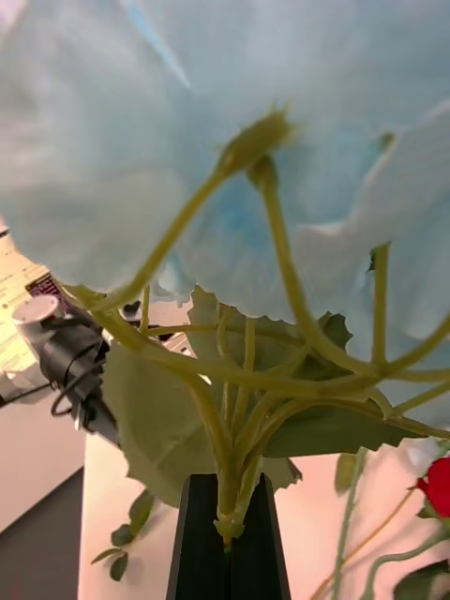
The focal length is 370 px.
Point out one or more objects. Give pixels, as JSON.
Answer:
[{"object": "bloom", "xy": [225, 141]}]

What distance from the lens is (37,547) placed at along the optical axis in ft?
6.55

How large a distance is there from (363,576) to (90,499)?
524mm

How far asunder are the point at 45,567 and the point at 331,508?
2.06 meters

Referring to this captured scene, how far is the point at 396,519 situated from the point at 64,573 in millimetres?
1954

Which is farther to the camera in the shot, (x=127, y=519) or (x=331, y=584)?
(x=127, y=519)

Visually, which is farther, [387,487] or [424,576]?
[387,487]

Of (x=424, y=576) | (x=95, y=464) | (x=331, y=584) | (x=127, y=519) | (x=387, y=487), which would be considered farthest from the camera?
(x=95, y=464)

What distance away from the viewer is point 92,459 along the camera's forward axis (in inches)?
31.48

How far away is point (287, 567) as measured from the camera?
364 mm

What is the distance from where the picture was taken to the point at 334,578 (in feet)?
1.09

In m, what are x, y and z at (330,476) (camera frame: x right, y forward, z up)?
(0.127, 0.423, -0.203)

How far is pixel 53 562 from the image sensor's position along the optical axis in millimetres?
1810

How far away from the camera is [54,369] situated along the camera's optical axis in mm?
468

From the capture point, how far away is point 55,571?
174.9 centimetres

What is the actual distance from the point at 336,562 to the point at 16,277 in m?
1.88

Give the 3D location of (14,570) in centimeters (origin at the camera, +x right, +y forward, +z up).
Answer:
(-109.1, 193.4, -142.9)

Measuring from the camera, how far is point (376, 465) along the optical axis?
0.40 meters
